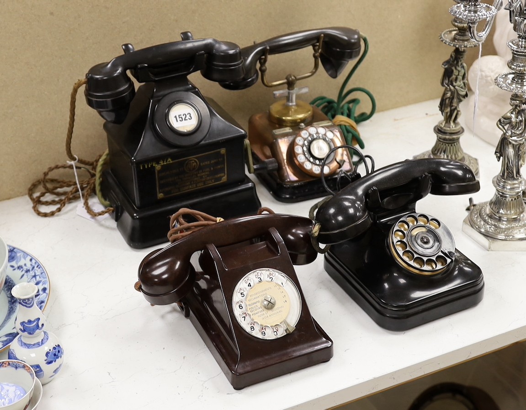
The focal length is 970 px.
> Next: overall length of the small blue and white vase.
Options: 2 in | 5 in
5 in
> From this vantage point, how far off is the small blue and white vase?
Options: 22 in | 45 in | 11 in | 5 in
45 in
